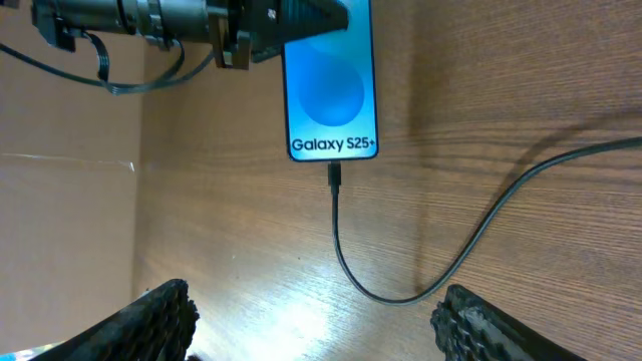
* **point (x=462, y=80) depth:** 24.9 centimetres
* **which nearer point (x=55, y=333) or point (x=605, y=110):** point (x=605, y=110)
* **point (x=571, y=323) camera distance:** 19.4 centimetres
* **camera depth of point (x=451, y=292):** 8.9 centimetres
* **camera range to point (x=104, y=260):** 76.3 centimetres
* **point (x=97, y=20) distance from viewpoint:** 21.1 centimetres
